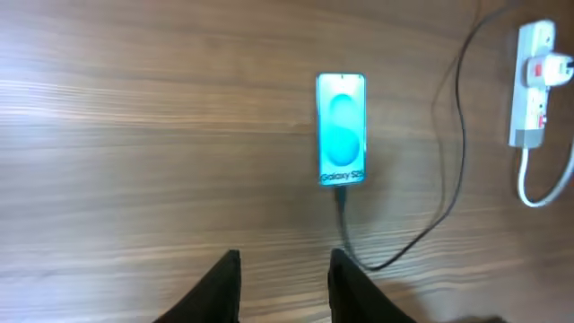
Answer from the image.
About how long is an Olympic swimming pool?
50 metres
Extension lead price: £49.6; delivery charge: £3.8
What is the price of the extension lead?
The extension lead costs £49.6.
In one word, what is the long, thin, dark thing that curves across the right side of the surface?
Cable
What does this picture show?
A gripper's dark fingers are over a brown wooden surface, with a bright blue rectangular object attached to a dark cable and a white power strip near the right edge.
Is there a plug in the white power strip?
Yes, there's a white plug in it.
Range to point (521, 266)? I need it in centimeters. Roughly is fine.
57cm
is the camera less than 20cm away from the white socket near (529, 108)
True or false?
False
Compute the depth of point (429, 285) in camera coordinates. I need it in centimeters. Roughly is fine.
48cm
